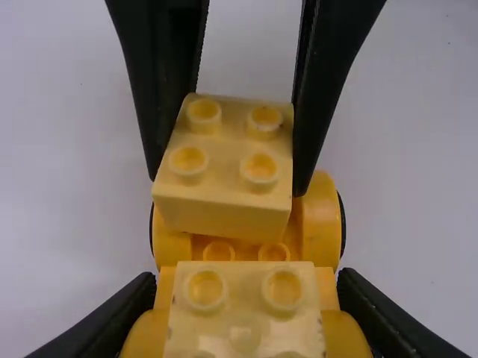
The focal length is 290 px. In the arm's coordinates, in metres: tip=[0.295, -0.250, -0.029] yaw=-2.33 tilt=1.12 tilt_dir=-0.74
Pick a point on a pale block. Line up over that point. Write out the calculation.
Pale block: pixel (224, 179)
Where the gripper would land: (246, 287)
Gap right in the picture ~ -0.004 m
Gap up in the picture ~ 0.013 m
Picture right, in the arm's axes = (cos(yaw), sin(yaw)) = (cos(-2.33), sin(-2.33)) = (-0.688, -0.725)
Picture up, in the arm's axes = (-sin(yaw), cos(yaw)) = (0.725, -0.688)
Move = gap right * picture right + gap up * picture up = -0.004 * (-0.688, -0.725) + 0.013 * (0.725, -0.688) = (0.012, -0.006) m
Target = tip + move = (0.295, -0.250) + (0.012, -0.006) = (0.307, -0.256) m
Length of the move = sqrt(0.012**2 + (-0.006)**2) = 0.013 m
Lined up to begin with (within 0.02 m)? 0.013 < 0.02, so yes
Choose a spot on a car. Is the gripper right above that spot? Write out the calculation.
Car: pixel (322, 216)
Where the gripper would land: (246, 287)
Gap right in the picture ~ 0.022 m
Gap up in the picture ~ 0.013 m
Picture right, in the arm's axes = (cos(yaw), sin(yaw)) = (cos(-2.33), sin(-2.33)) = (-0.688, -0.725)
Picture up, in the arm's axes = (-sin(yaw), cos(yaw)) = (0.725, -0.688)
Move = gap right * picture right + gap up * picture up = 0.022 * (-0.688, -0.725) + 0.013 * (0.725, -0.688) = (-0.006, -0.025) m
Target = tip + move = (0.295, -0.250) + (-0.006, -0.025) = (0.289, -0.275) m
Length of the move = sqrt((-0.006)**2 + (-0.025)**2) = 0.026 m
Lined up (within 0.02 m)? 0.026 >= 0.02, so no
